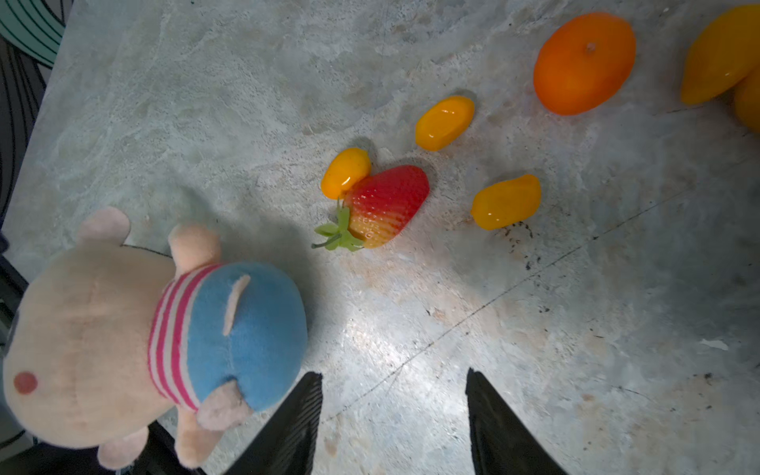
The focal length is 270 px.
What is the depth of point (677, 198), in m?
0.142
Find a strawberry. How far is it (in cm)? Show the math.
Location: (384, 200)
Edges: (342, 246), (415, 166)
Apparent size = √((415 - 342)² + (246 - 166)²) = 108 px
Physical size ≈ 6.5 cm
Distance from the camera = focal length × physical size / apparent size = 270 × 6.5 / 108 = 16.2 cm
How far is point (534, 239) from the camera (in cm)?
16.0
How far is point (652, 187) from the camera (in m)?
0.145
